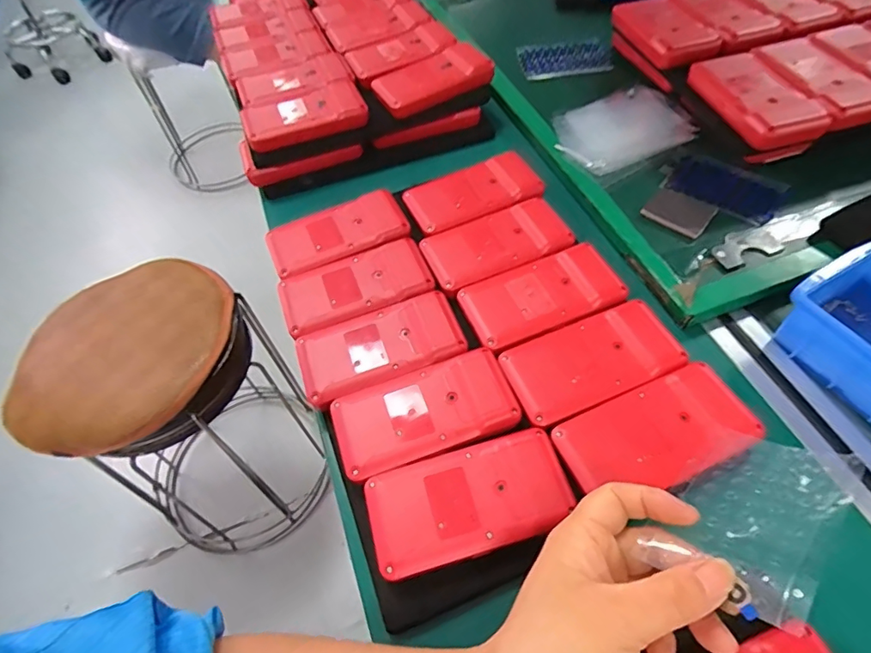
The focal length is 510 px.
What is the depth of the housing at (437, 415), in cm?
34.3
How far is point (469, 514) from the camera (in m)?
0.30
